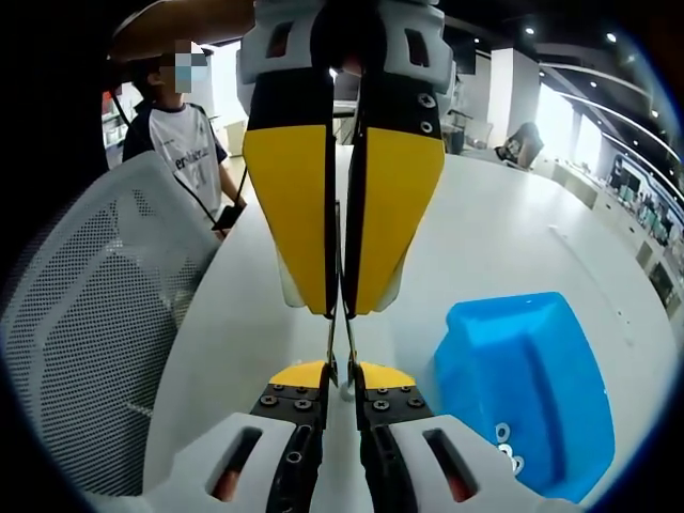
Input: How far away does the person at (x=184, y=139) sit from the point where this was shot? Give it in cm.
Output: 48.2 centimeters
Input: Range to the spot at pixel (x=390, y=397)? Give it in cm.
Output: 7.3 centimeters
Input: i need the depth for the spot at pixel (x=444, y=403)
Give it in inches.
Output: 4.7 inches
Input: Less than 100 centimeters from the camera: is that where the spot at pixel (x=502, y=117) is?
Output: no
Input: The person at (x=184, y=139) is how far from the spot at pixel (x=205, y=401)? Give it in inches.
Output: 28.1 inches
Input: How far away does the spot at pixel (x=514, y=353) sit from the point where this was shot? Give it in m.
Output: 0.138 meters
